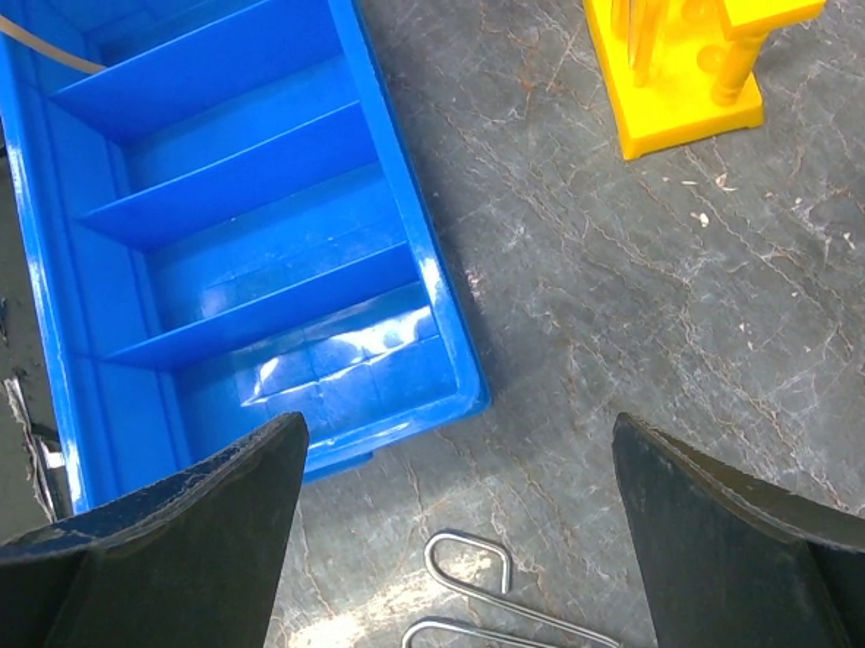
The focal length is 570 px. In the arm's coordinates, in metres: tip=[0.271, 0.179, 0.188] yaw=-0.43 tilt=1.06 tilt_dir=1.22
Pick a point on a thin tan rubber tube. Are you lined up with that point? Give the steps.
Thin tan rubber tube: pixel (60, 54)
Going straight down, the gripper lands at: (505, 447)
Gap right in the image ≈ -0.256 m
Gap up in the image ≈ 0.232 m
Image right, in the arm's axes = (cos(yaw), sin(yaw)) = (cos(-0.43), sin(-0.43)) = (0.909, -0.417)
Image up, in the arm's axes = (-sin(yaw), cos(yaw)) = (0.417, 0.909)
Move = gap right × image right + gap up × image up = -0.256 × (0.909, -0.417) + 0.232 × (0.417, 0.909) = (-0.136, 0.318) m
Goal = tip + move = (0.271, 0.179) + (-0.136, 0.318) = (0.135, 0.497) m
Distance to move = √((-0.136)² + 0.318²) = 0.346 m
Lined up (within 0.02 m)? 0.346 ≥ 0.02, so no
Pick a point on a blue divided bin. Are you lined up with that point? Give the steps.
Blue divided bin: pixel (236, 264)
Going straight down, the gripper lands at: (505, 447)
Gap right in the image ≈ -0.167 m
Gap up in the image ≈ 0.116 m
Image right, in the arm's axes = (cos(yaw), sin(yaw)) = (cos(-0.43), sin(-0.43)) = (0.909, -0.417)
Image up, in the arm's axes = (-sin(yaw), cos(yaw)) = (0.417, 0.909)
Move = gap right × image right + gap up × image up = -0.167 × (0.909, -0.417) + 0.116 × (0.417, 0.909) = (-0.103, 0.175) m
Goal = tip + move = (0.271, 0.179) + (-0.103, 0.175) = (0.168, 0.354) m
Distance to move = √((-0.103)² + 0.175²) = 0.203 m
Lined up (within 0.02 m)? 0.203 ≥ 0.02, so no
